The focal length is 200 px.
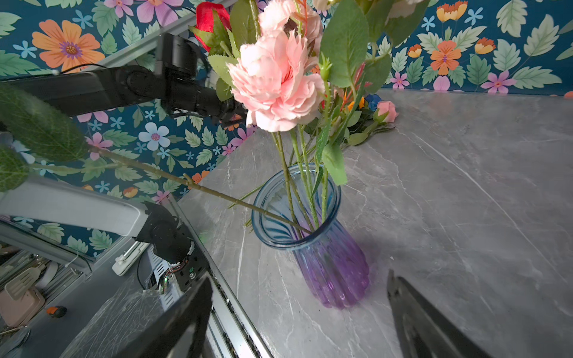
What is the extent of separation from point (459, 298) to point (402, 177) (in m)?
0.22

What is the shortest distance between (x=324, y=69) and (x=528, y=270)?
0.38 meters

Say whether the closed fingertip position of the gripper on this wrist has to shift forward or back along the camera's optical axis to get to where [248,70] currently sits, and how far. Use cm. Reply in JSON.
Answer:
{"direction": "forward", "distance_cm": 4.1}

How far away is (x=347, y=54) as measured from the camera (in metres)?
0.13

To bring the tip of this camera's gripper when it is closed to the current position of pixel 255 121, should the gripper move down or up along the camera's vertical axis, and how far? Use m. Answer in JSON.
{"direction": "up", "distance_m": 0.089}

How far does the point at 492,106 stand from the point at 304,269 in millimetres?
563

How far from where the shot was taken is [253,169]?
66.1cm

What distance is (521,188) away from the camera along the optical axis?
0.34 metres

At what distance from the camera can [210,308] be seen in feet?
0.33

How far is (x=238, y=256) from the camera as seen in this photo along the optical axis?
18.17 inches

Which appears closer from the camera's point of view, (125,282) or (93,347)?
(93,347)

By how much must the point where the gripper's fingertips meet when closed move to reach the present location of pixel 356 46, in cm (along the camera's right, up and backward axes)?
(3.7, 12.6, -3.5)

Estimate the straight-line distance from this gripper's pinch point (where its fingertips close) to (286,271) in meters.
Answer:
0.33

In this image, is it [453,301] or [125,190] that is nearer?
[453,301]

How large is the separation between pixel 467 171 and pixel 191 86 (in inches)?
22.89

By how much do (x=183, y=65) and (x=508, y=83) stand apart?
2.448 ft

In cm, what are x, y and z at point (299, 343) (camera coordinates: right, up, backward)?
(-0.1, -25.1, -31.3)

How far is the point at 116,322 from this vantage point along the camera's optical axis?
0.46 metres

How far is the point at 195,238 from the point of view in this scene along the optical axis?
549mm

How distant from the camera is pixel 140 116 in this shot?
0.64 meters

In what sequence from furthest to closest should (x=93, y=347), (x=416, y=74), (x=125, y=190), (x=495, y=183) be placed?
(x=125, y=190), (x=416, y=74), (x=93, y=347), (x=495, y=183)

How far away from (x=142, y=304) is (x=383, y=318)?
522mm

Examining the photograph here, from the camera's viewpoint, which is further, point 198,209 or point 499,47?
point 198,209

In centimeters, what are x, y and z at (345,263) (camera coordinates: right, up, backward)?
(5.9, -11.2, -26.3)

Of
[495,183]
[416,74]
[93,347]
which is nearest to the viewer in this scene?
[495,183]

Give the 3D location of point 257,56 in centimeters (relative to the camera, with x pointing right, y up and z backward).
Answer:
(-2.8, 7.1, -13.2)

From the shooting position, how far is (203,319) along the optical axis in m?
0.09
